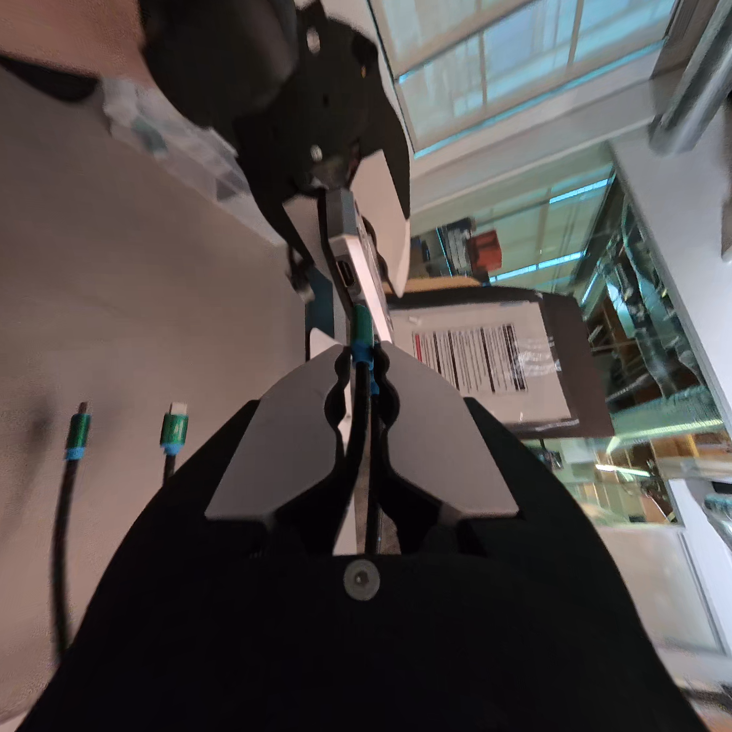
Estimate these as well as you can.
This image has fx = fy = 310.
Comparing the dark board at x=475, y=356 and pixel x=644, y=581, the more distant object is pixel x=644, y=581.
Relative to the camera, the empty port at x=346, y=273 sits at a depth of 14.7 cm.
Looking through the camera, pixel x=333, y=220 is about 14.3 cm away.
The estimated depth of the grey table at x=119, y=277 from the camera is 30.9 cm.
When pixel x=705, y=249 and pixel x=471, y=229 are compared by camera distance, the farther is pixel x=471, y=229.
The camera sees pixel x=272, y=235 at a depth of 53.9 cm.
